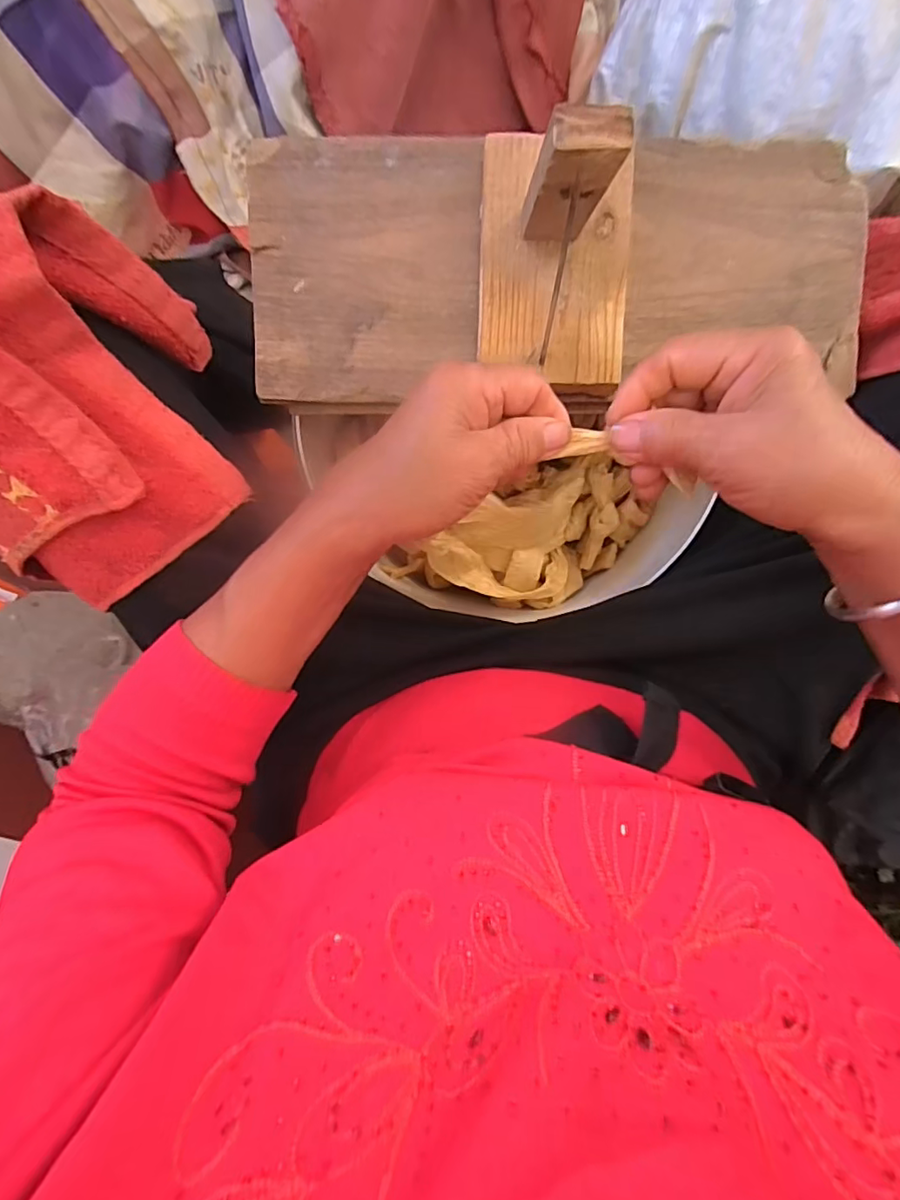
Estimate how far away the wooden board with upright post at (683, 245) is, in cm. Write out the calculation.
Opposite edges: (253, 276), (865, 264)
Physical size ≈ 32.4 cm
Size in the image = √((865 − 253)² + (276 − 264)²) = 612 px
Focal length ≈ 550 px
Depth = focal length × physical size ÷ size in the image = 550 × 32.4 ÷ 612 = 29.1 cm
